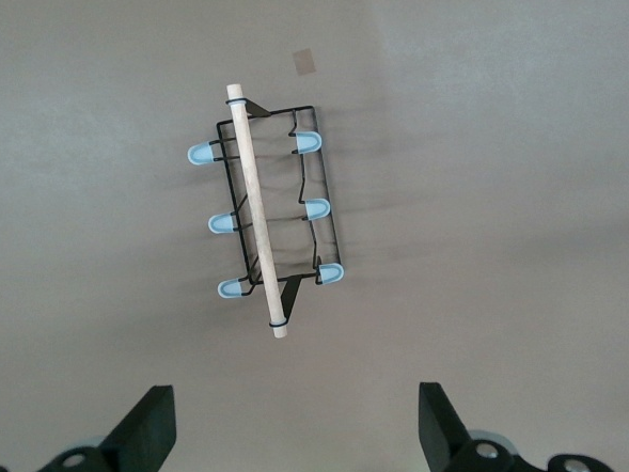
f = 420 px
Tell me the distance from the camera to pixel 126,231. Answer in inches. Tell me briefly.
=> Around 23.3 inches.
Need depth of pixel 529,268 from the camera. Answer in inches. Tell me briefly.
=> Looks like 22.6 inches.
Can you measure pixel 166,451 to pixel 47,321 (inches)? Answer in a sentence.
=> It comes to 23.7 inches.
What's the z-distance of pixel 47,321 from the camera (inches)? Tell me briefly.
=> 24.7 inches or so.
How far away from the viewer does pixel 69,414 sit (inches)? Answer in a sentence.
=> I'd say 26.0 inches.
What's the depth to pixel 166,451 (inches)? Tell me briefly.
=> Estimated at 5.6 inches.
